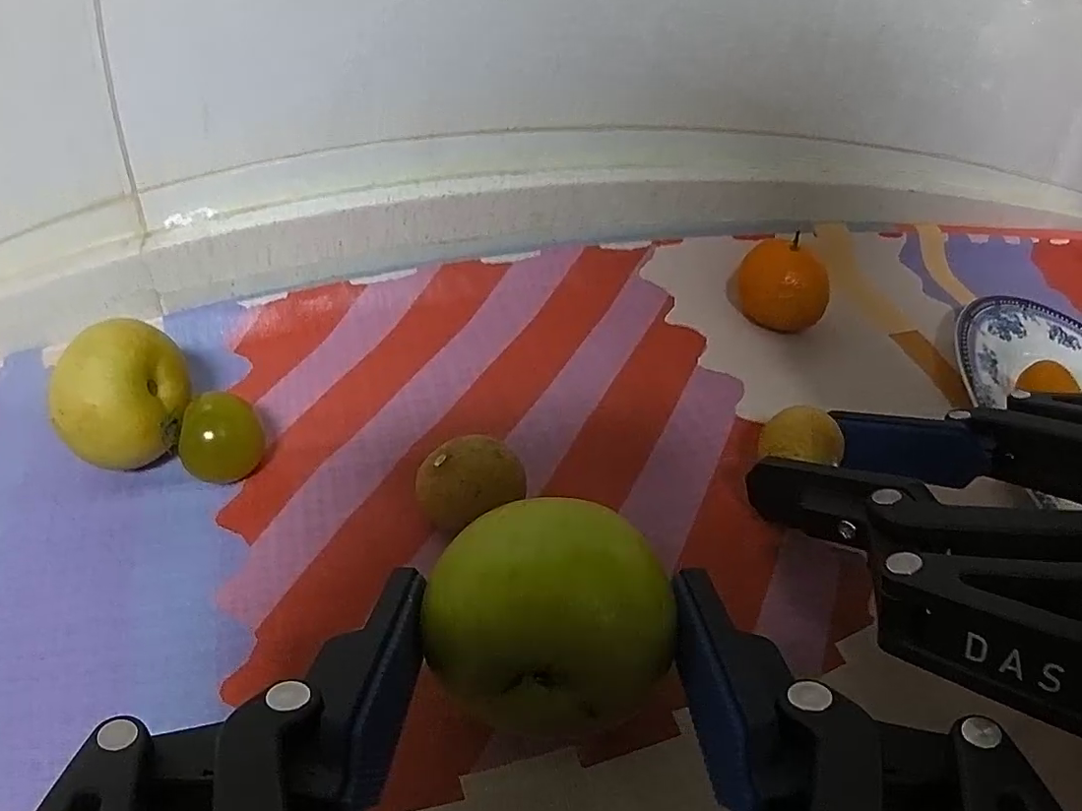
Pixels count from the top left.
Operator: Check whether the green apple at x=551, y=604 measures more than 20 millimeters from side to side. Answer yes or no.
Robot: yes
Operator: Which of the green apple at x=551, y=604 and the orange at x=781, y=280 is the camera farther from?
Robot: The orange lies farther out.
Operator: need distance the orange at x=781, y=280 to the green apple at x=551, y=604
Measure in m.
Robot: Just about 0.184 meters.
